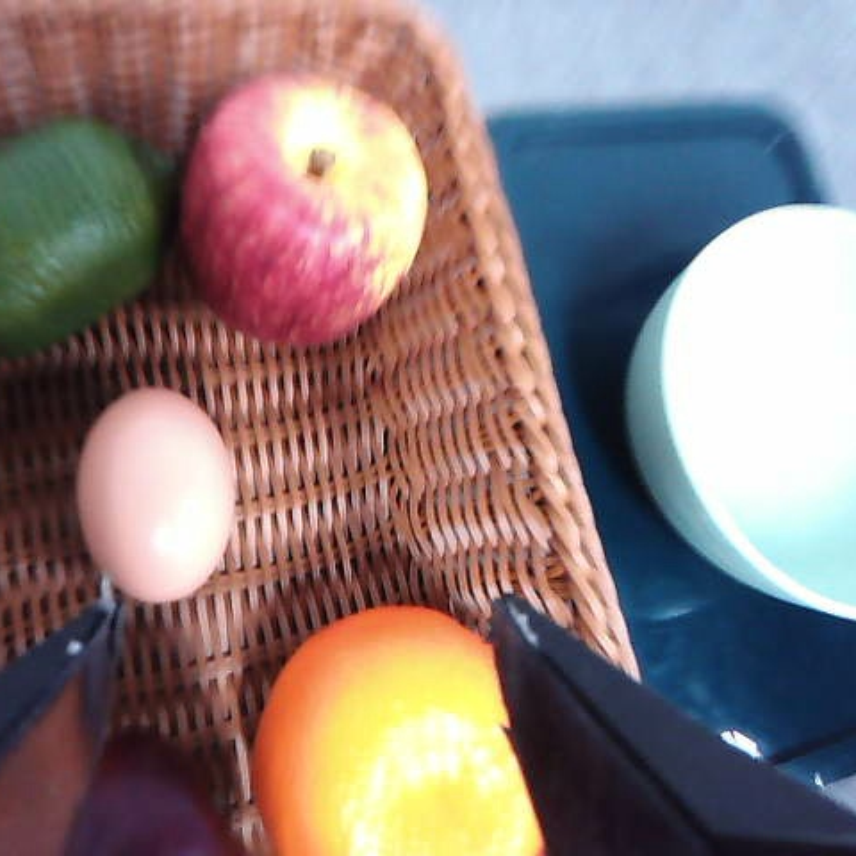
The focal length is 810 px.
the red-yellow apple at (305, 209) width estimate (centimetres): 6.7
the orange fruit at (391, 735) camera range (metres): 0.198
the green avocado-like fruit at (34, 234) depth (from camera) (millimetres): 207
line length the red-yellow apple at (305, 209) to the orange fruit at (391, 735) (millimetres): 133
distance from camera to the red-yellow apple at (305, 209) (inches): 8.2
